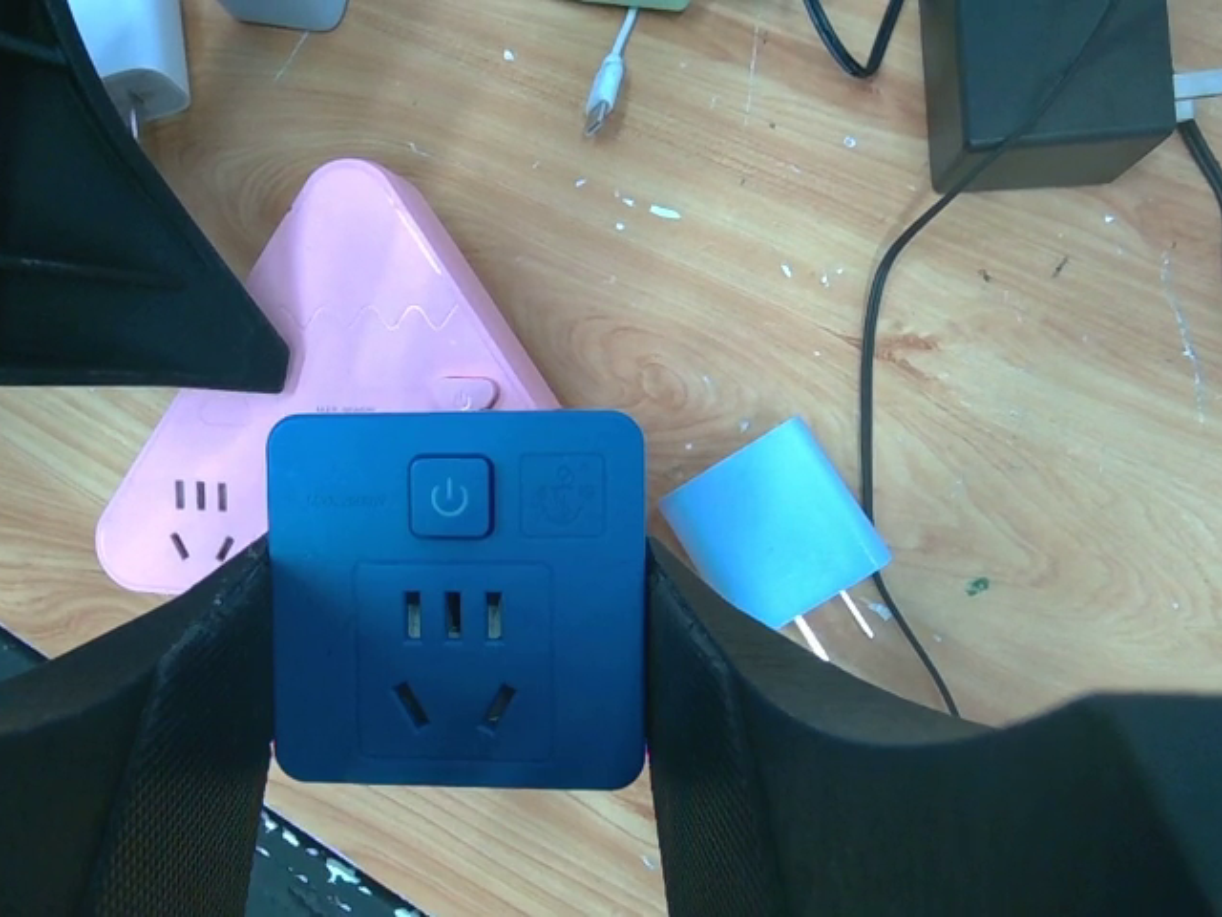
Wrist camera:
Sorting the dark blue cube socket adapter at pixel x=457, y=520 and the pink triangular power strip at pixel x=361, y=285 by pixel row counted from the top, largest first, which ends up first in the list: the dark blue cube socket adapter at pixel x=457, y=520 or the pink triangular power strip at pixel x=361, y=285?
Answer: the dark blue cube socket adapter
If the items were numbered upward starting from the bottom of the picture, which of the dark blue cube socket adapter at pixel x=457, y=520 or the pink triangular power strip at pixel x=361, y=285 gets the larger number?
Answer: the pink triangular power strip
